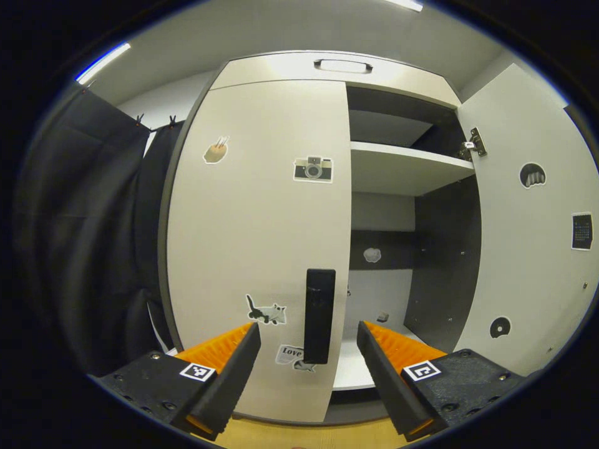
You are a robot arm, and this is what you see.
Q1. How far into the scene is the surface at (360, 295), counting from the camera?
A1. 51.3cm

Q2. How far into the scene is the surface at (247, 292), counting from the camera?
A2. 23.6cm

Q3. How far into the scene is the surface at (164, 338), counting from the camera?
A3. 73.7cm

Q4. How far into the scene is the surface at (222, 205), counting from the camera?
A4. 24.7cm

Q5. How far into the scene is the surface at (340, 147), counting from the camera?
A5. 24.3cm

